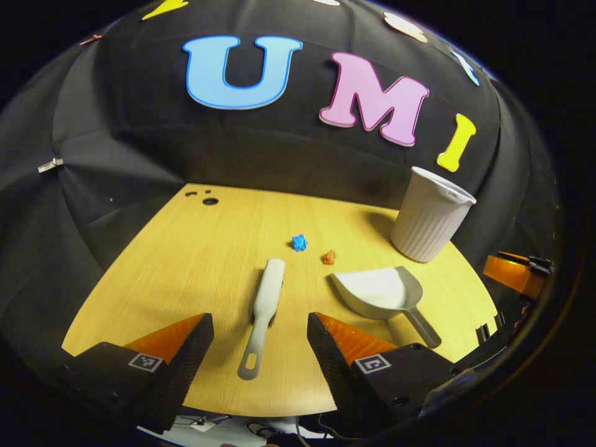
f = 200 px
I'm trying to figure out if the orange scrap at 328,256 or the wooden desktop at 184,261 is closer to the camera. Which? the wooden desktop
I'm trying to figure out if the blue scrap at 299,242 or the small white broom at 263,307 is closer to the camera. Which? the small white broom
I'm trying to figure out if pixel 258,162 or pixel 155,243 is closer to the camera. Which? pixel 155,243
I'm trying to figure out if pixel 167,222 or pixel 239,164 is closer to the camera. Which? pixel 167,222
